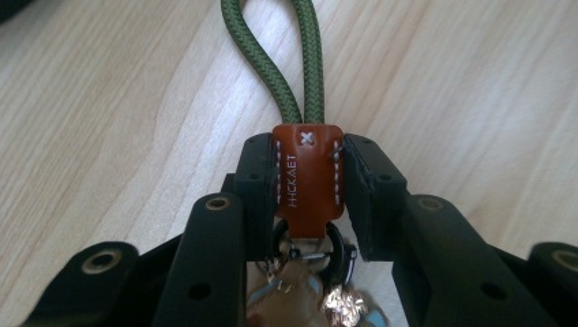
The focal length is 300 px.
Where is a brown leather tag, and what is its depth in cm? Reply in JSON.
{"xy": [306, 142], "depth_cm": 9.2}
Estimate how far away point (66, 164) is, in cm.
11.3
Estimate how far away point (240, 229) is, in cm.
6.7
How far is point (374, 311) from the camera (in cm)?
9.5
